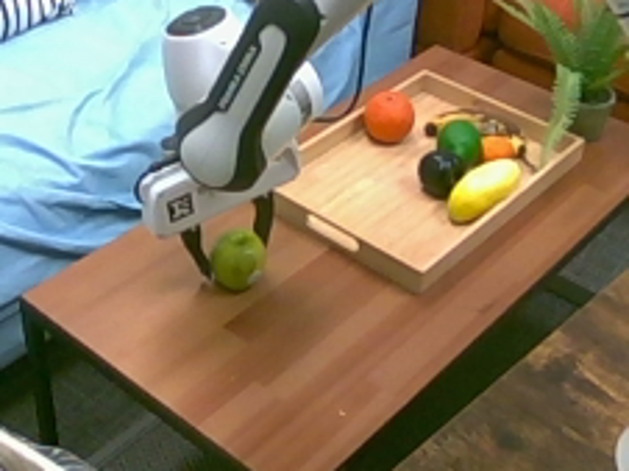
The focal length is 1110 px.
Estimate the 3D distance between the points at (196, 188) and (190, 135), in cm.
18.4
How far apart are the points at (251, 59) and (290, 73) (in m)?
0.039
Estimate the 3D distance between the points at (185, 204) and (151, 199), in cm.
4.5
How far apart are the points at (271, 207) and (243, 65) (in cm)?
35.7
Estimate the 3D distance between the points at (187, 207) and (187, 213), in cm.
0.8
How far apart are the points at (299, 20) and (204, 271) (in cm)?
46.2
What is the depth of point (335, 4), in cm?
97.4
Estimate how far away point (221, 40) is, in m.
1.148
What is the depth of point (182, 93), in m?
1.182
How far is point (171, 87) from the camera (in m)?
1.189
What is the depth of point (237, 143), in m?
1.069
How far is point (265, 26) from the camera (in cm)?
99.3
